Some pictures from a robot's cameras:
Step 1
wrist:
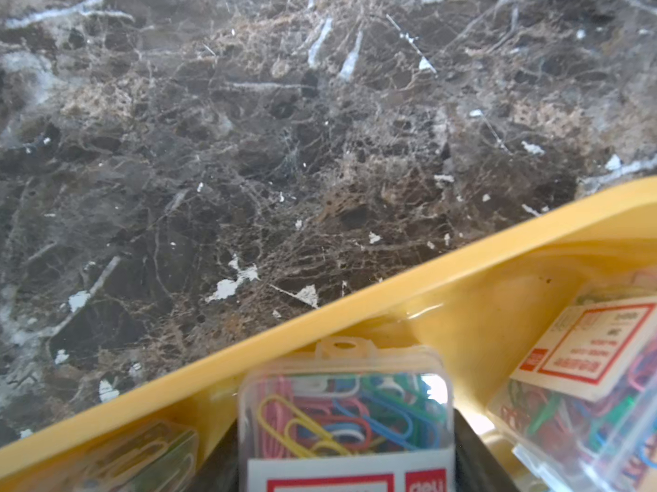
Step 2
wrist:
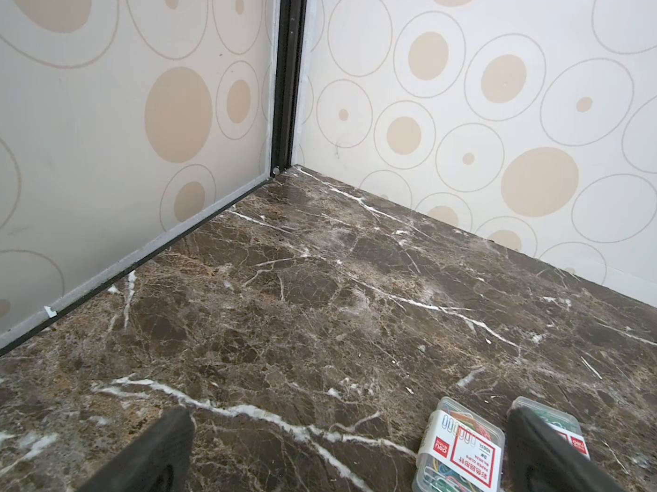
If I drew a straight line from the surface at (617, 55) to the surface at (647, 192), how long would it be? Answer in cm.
18.7 centimetres or so.
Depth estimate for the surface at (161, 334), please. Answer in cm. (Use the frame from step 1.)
13.8 centimetres.
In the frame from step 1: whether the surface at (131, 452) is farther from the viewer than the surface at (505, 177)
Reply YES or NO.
NO.
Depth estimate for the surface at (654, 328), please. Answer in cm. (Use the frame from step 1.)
Maybe 7.7 centimetres.
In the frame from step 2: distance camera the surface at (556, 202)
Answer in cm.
Close to 47.8 centimetres.
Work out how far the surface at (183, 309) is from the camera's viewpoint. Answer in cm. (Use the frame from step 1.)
13.9 centimetres, roughly.
